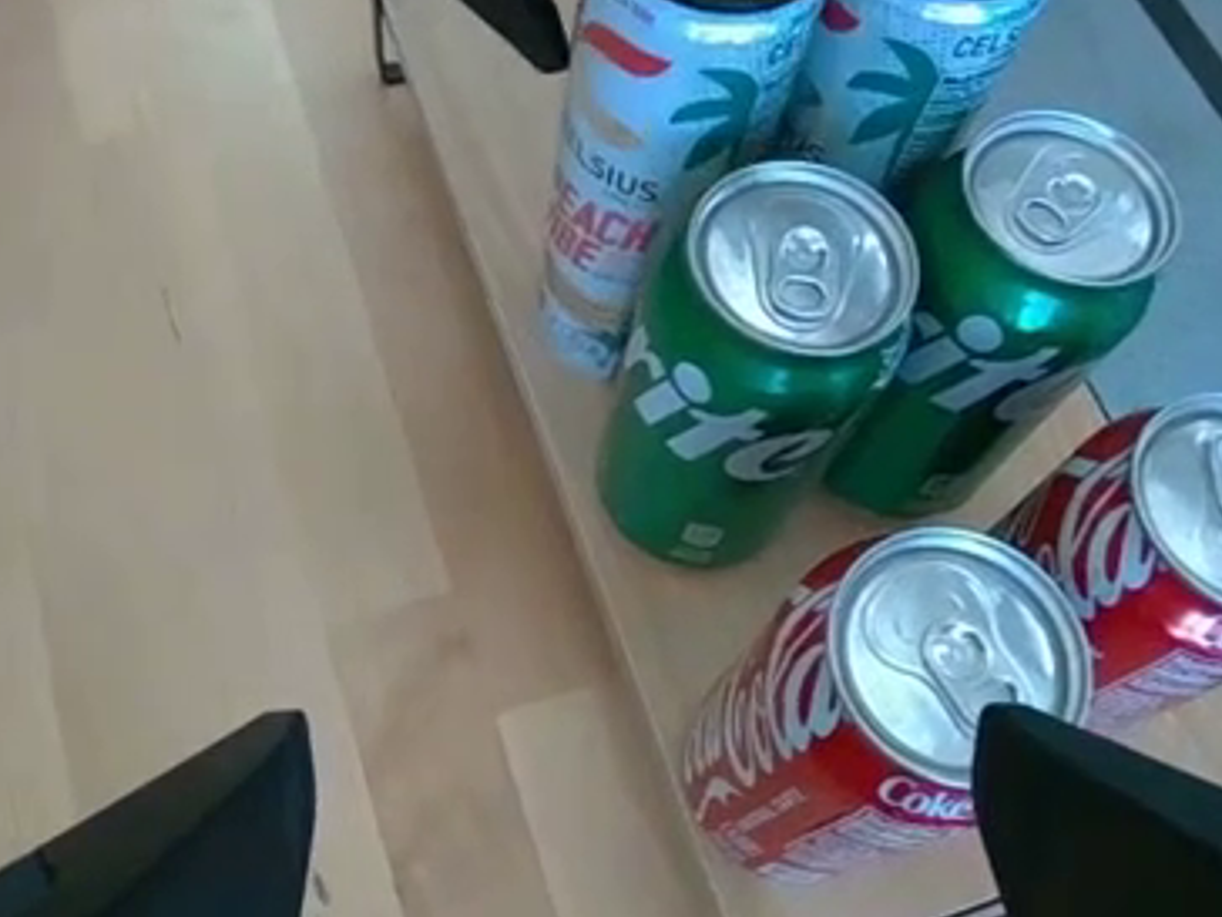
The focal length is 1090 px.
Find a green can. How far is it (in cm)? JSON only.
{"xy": [773, 324], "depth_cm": 24.7}
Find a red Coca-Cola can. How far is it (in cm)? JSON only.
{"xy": [921, 629], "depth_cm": 22.1}
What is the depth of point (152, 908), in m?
0.071
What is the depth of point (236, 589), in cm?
38.9
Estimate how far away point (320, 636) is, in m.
0.385
